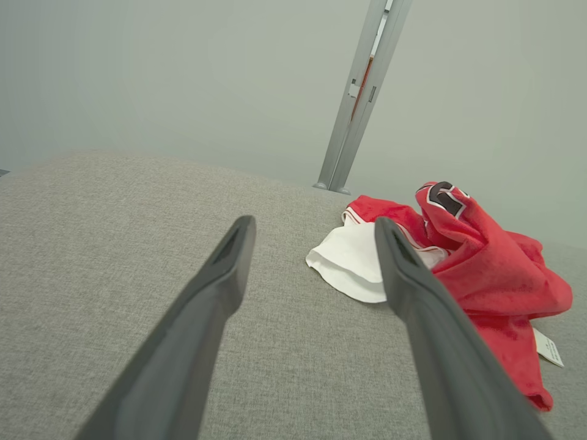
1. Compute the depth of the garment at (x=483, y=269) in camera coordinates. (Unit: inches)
Its depth is about 8.5 inches.
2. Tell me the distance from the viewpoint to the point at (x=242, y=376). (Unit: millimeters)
About 194 millimeters.
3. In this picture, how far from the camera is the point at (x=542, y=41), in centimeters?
Around 59.2 centimeters.
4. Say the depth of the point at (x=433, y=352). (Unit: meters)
0.063 meters or so.
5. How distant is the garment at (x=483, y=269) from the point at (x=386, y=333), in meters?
I'd say 0.090 meters.
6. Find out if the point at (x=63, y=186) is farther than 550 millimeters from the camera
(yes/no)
no
